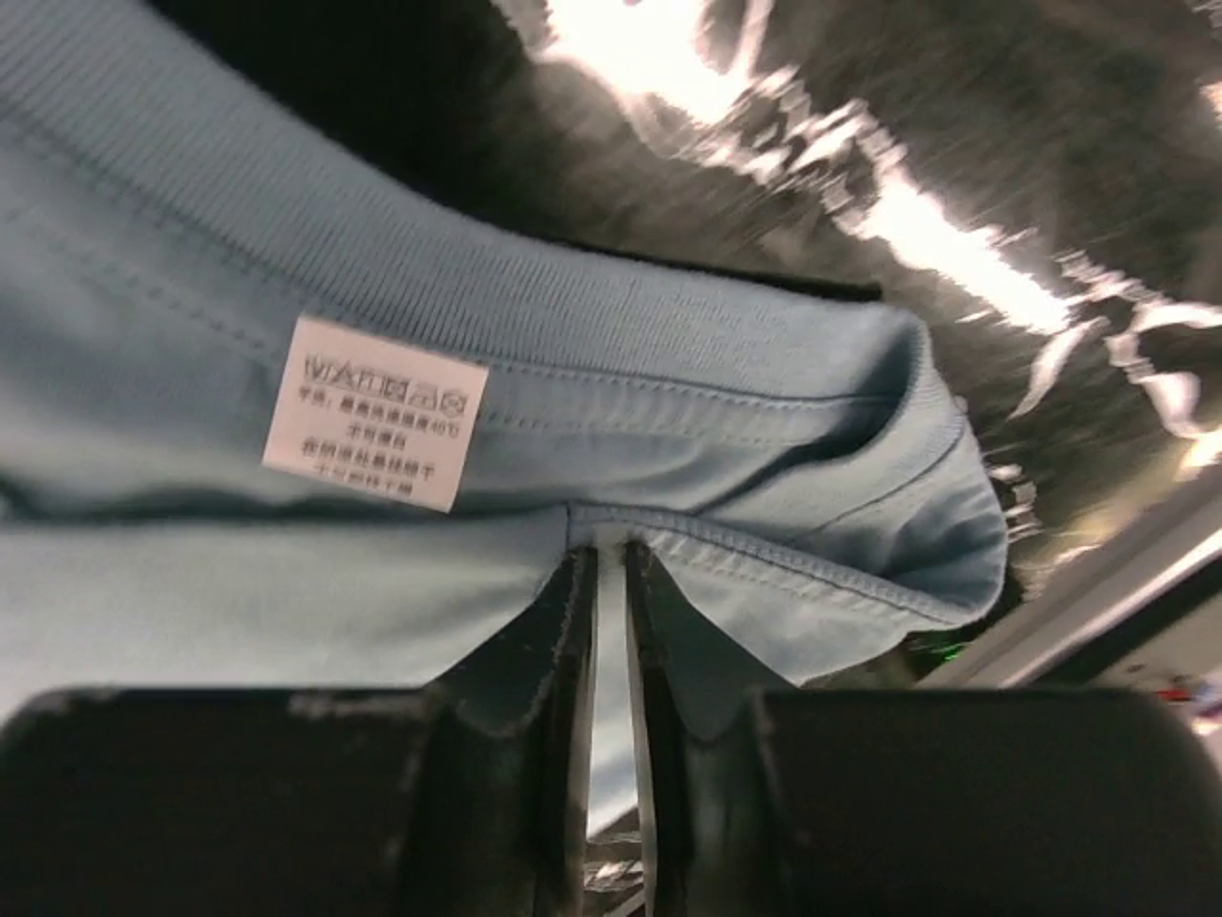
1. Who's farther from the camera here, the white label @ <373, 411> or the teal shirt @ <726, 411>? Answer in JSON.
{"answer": "teal shirt"}
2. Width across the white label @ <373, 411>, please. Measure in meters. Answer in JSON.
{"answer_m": 0.027}
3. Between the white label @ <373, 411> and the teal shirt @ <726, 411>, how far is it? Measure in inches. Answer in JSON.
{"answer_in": 2.3}
